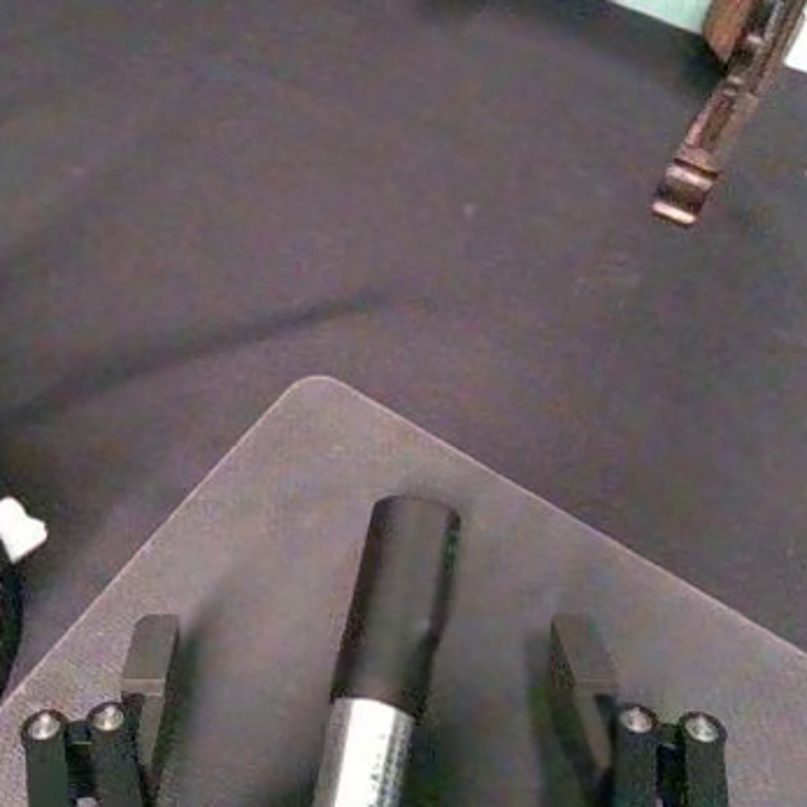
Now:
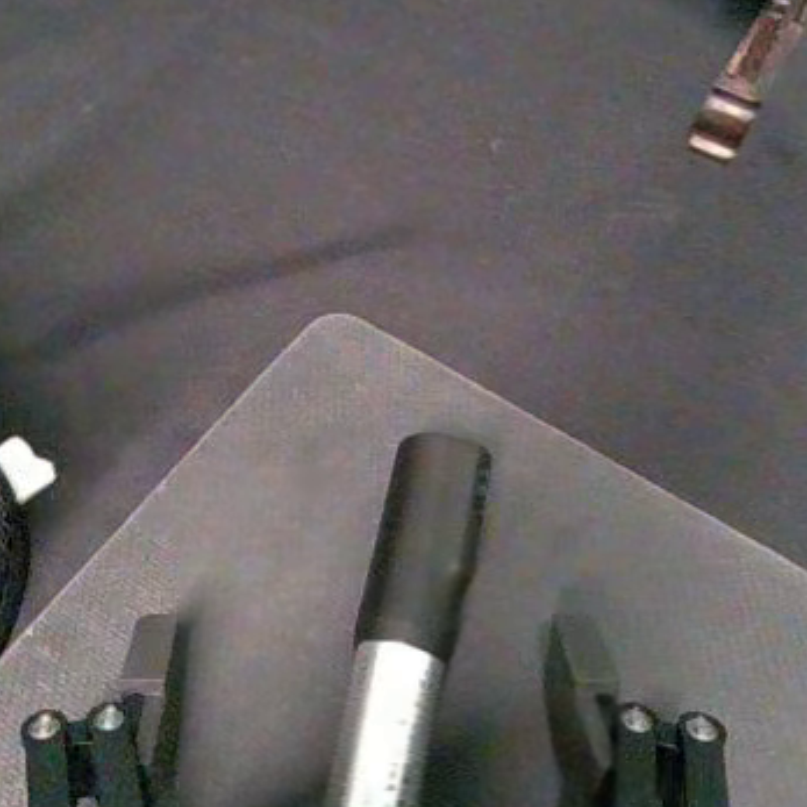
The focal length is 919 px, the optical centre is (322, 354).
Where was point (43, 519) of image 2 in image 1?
[34, 578]
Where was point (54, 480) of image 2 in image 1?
[45, 539]
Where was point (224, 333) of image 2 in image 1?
[208, 395]
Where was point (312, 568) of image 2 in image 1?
[292, 625]
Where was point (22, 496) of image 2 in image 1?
[14, 556]
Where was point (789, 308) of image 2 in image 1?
[745, 369]
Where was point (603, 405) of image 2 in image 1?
[569, 465]
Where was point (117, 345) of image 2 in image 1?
[105, 406]
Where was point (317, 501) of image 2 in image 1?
[296, 559]
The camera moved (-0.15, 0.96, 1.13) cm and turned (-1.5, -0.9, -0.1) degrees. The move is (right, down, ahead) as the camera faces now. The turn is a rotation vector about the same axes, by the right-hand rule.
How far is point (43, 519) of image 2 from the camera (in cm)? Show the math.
Match in image 1: (34, 578)
Lens distortion: small
Corrected for the turn = (34, 578) rotated by (1.5, 0.9, 0.1) degrees = (51, 551)
Disparity in y = 551 - 519 = 32 px
Pixels from centre = 551 - 354 = 197 px
Depth = (focal length * move down - pixels from centre * move ahead) / disparity = (919 * 0.96 - 197 * 1.13) / 32 = (882.24 - 222.61) / 32 = 659.63 / 32 = 20.6 cm
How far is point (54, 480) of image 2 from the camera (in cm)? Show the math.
Match in image 1: (45, 539)
Lens distortion: small
Corrected for the turn = (45, 539) rotated by (1.5, 0.9, 0.1) degrees = (62, 513)
Disparity in y = 513 - 480 = 33 px
Pixels from centre = 513 - 354 = 159 px
Depth = (focal length * move down - pixels from centre * move ahead) / disparity = (919 * 0.96 - 159 * 1.13) / 33 = (882.24 - 179.67) / 33 = 702.57 / 33 = 21.3 cm
